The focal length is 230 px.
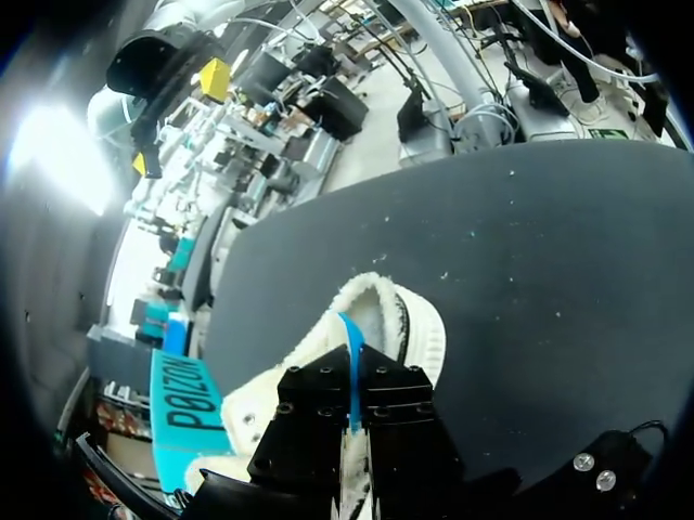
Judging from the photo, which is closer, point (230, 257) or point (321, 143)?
point (230, 257)

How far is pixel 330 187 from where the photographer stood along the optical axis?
183.7 centimetres

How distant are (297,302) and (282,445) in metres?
0.221

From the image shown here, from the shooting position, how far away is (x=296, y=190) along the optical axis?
2090mm

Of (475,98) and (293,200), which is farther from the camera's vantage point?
(293,200)

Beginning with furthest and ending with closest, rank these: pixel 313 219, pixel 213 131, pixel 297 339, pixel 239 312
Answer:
pixel 213 131
pixel 239 312
pixel 313 219
pixel 297 339

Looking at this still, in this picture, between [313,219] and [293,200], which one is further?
[293,200]

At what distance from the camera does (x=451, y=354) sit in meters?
0.135

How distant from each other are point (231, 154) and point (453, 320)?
3922mm

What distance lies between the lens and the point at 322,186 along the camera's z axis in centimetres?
186.0

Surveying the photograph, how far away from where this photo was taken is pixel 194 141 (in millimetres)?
1165

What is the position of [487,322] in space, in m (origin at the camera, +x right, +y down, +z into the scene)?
(0.083, 0.034, 0.127)

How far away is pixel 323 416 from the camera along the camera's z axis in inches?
2.75

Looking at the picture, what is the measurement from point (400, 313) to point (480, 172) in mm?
139

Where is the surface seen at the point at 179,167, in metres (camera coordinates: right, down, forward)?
(-1.587, -0.905, 1.433)

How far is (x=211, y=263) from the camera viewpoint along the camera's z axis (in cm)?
103.7

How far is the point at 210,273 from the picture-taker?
1.033m

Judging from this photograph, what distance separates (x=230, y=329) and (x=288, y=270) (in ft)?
0.744

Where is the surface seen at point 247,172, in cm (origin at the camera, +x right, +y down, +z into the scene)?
(-194.2, -170.2, 347.9)

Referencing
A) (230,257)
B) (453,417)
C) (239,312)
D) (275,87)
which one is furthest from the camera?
(275,87)

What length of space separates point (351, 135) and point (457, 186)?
86.22 inches

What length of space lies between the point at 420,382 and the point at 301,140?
2114 mm

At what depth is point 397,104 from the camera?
1.711m
